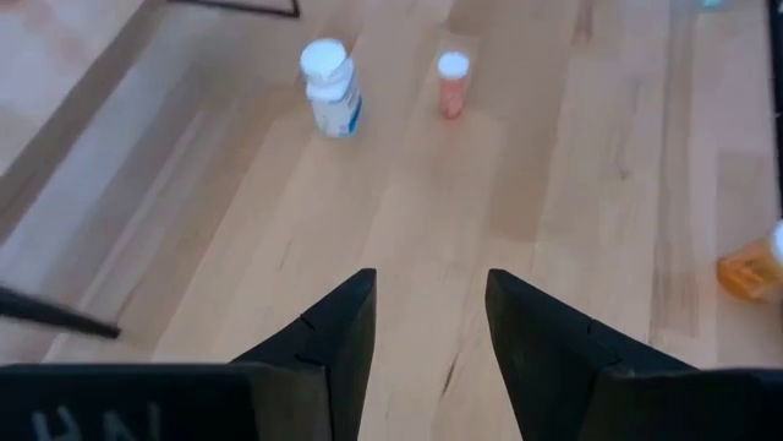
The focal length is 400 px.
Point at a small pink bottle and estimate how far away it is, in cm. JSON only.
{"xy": [453, 61], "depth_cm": 35.2}
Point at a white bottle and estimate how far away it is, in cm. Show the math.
Pixel: (324, 61)
Endpoints: (320, 39), (343, 137)
Size in pixels = sqrt((343 - 320)^2 + (137 - 39)^2) = 101 px
True size: about 9.1 cm
Depth = focal length * true size / size in pixels = 400 * 9.1 / 101 = 36.0 cm
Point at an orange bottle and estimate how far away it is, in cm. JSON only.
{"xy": [751, 267], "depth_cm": 28.2}
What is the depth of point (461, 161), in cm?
37.9
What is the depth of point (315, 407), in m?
0.057
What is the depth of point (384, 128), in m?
0.404
